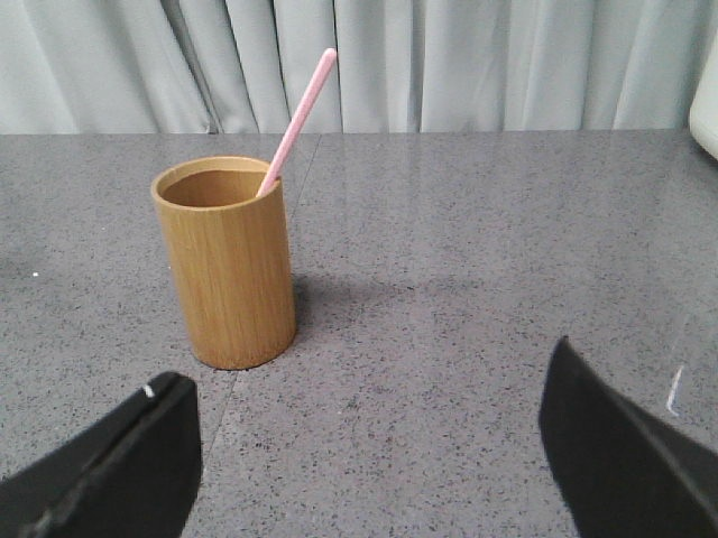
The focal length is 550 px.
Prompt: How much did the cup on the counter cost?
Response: Can't tell from the photo.

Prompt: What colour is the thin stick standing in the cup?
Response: The thin stick is pink.

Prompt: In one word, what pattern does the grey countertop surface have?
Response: Speckled

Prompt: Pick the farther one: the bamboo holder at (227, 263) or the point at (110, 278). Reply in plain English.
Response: Between the bamboo holder at (227, 263) and the point at (110, 278), the object deeper in the scene is the point at (110, 278).

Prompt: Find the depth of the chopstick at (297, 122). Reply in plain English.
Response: In this image, the depth of the chopstick at (297, 122) is roughly 13.2 in.

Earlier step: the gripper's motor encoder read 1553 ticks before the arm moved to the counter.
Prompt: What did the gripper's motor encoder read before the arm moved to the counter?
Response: The motor encoder read 1553 ticks.

